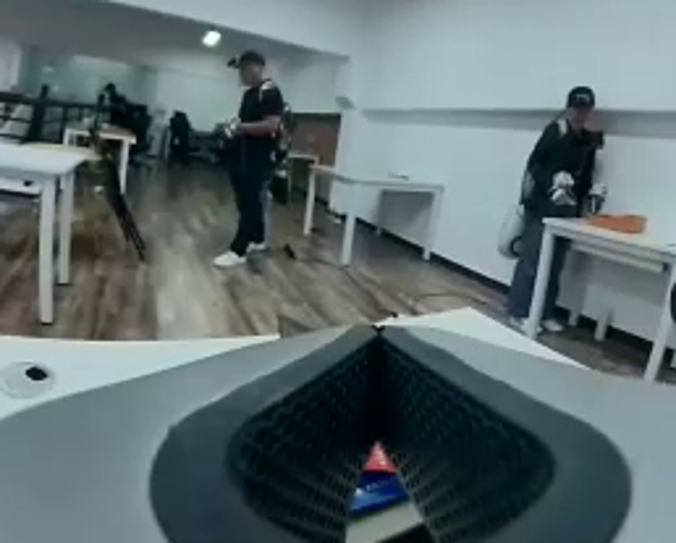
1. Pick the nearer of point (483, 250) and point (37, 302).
point (37, 302)
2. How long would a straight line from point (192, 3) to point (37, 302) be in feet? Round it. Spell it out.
eleven feet
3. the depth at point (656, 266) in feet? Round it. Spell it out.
five feet
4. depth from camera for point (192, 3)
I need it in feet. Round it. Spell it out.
eleven feet
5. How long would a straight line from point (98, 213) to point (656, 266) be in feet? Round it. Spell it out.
fourteen feet
